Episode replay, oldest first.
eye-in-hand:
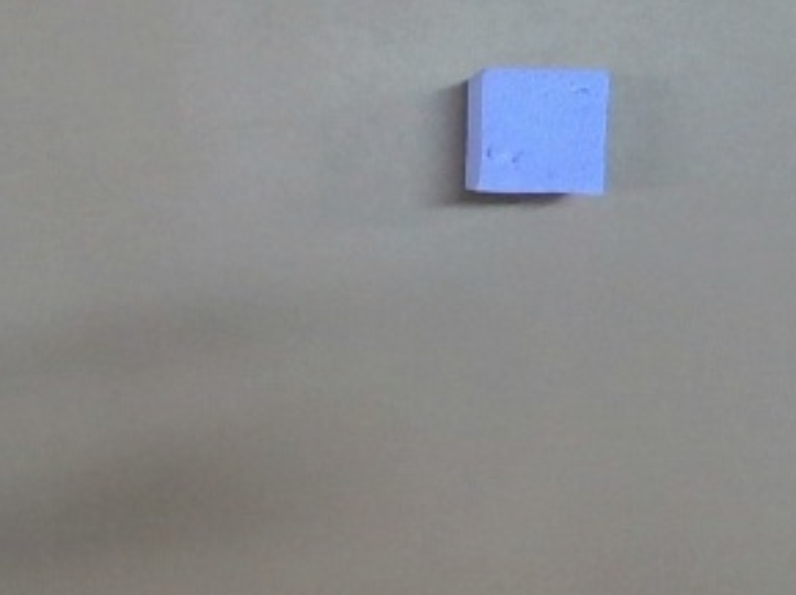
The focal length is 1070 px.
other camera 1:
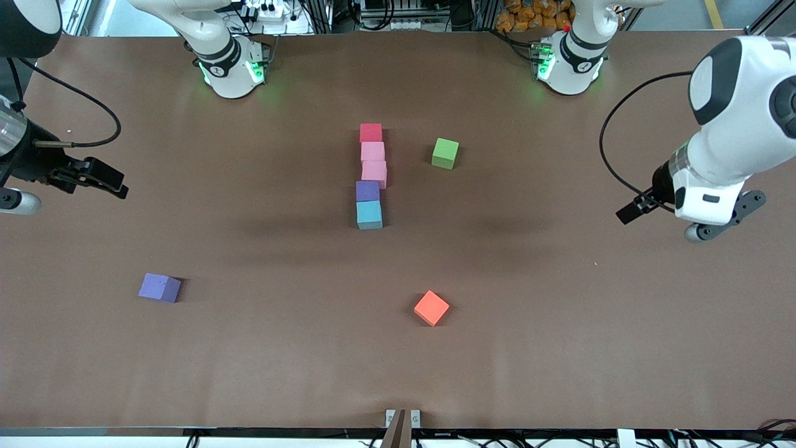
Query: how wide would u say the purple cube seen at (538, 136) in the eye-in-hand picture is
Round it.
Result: 7 centimetres
